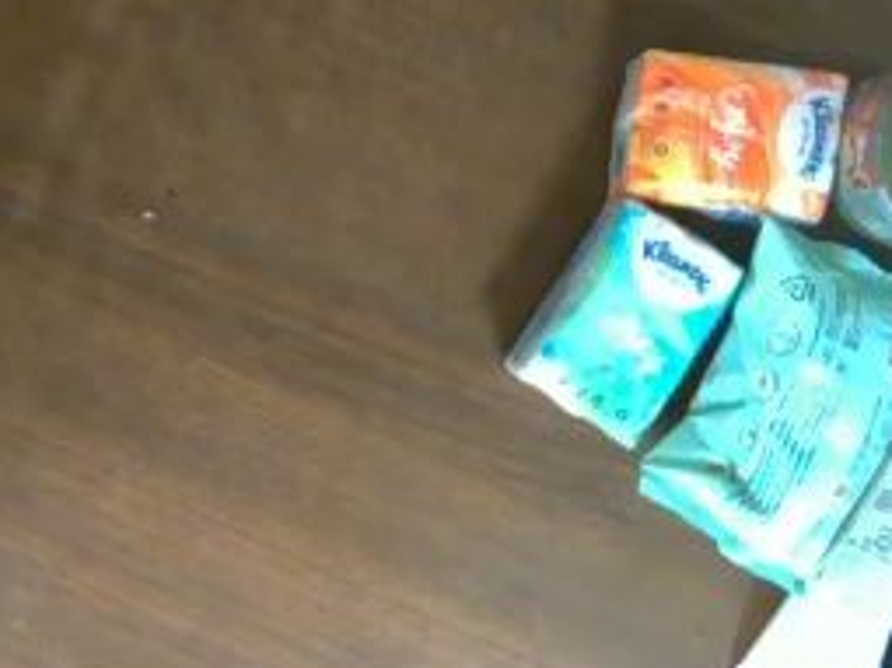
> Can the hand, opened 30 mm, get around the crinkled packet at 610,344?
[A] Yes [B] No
B
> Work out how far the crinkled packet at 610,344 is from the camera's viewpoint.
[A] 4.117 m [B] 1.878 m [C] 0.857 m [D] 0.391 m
D
